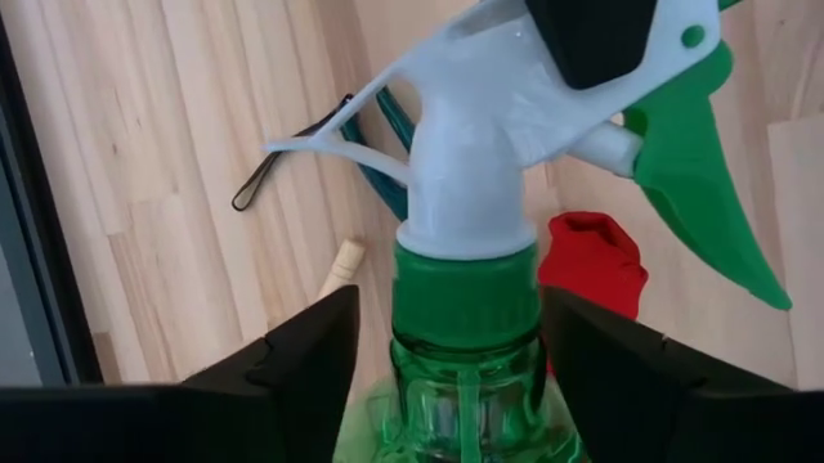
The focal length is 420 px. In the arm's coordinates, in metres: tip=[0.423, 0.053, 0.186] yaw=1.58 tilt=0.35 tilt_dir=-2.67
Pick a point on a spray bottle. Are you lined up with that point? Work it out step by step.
Spray bottle: pixel (519, 100)
Spot straight below the gripper: (454, 308)
Offset right in the picture ≈ 0.013 m
Offset up in the picture ≈ 0.044 m
Picture right, in the arm's axes = (cos(yaw), sin(yaw)) = (cos(1.58), sin(1.58)) = (-0.009, 1.000)
Picture up, in the arm's axes = (-sin(yaw), cos(yaw)) = (-1.000, -0.009)
Move = offset right * picture right + offset up * picture up = 0.013 * (-0.009, 1.000) + 0.044 * (-1.000, -0.009) = (-0.044, 0.013) m
New position = tip + move = (0.423, 0.053) + (-0.044, 0.013) = (0.379, 0.066) m
Distance to move = sqrt((-0.044)^2 + 0.013^2) = 0.046 m
Lined up (within 0.02 m)? 0.046 >= 0.02, so no
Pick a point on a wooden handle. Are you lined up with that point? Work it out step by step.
Wooden handle: pixel (350, 252)
Spot straight below the gripper: (454, 308)
Offset right in the picture ≈ -0.086 m
Offset up in the picture ≈ 0.000 m
Picture right, in the arm's axes = (cos(yaw), sin(yaw)) = (cos(1.58), sin(1.58)) = (-0.009, 1.000)
Picture up, in the arm's axes = (-sin(yaw), cos(yaw)) = (-1.000, -0.009)
Move = offset right * picture right + offset up * picture up = -0.086 * (-0.009, 1.000) + 0.000 * (-1.000, -0.009) = (0.001, -0.086) m
New position = tip + move = (0.423, 0.053) + (0.001, -0.086) = (0.424, -0.033) m
Distance to move = sqrt(0.001^2 + (-0.086)^2) = 0.086 m
Lined up (within 0.02 m)? 0.086 >= 0.02, so no
